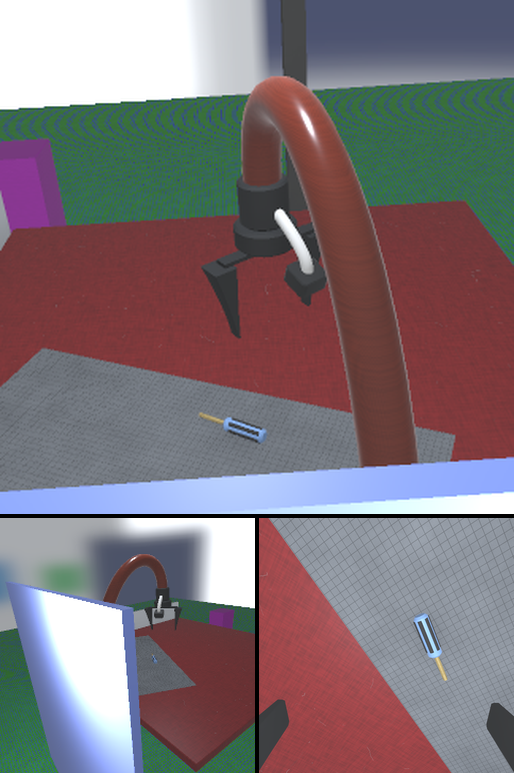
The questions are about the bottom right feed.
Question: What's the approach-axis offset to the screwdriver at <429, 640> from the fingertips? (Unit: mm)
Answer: 152 mm.

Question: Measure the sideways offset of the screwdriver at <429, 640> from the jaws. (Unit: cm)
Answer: 5.4 cm to the right.

